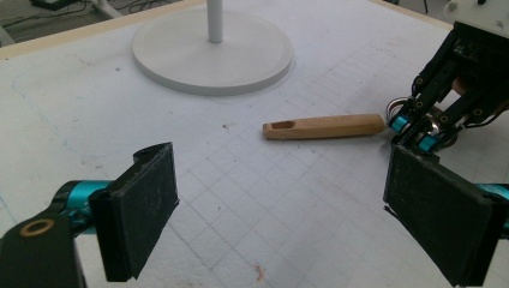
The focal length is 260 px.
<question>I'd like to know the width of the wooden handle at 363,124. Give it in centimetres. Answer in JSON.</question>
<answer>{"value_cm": 2.0}</answer>
